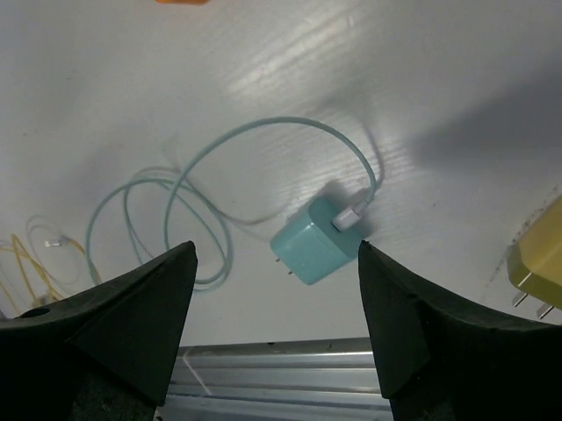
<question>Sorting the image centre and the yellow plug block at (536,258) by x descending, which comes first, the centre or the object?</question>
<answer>The object.</answer>
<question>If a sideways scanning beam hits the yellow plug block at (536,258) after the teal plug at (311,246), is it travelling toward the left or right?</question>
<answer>Right.</answer>
